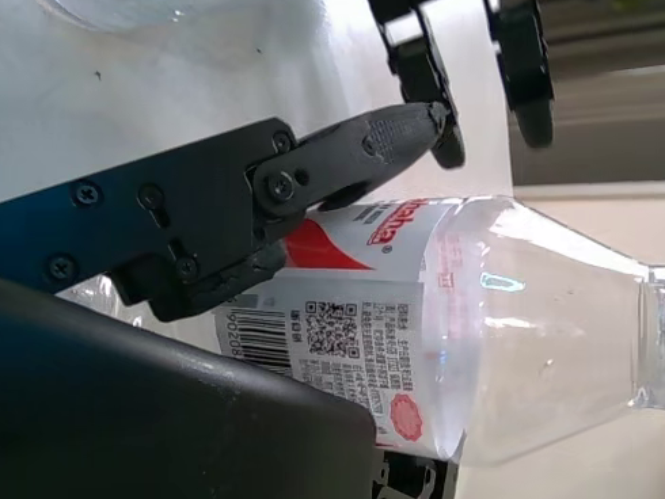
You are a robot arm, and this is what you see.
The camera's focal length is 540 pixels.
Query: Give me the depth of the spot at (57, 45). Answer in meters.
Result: About 0.152 meters.
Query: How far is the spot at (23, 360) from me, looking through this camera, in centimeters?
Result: The camera is 5.3 centimeters from the spot at (23, 360).
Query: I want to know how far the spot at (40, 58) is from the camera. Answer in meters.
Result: Depth: 0.147 meters.
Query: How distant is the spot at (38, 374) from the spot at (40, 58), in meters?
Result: It's about 0.124 meters.
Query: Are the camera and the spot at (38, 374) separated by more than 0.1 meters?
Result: no
